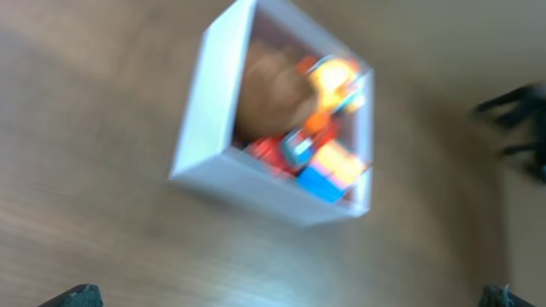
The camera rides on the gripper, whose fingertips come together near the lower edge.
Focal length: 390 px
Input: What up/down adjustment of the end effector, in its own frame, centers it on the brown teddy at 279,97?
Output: down: 3.4 cm
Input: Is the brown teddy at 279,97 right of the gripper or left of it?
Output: left
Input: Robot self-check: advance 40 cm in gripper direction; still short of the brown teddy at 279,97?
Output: no
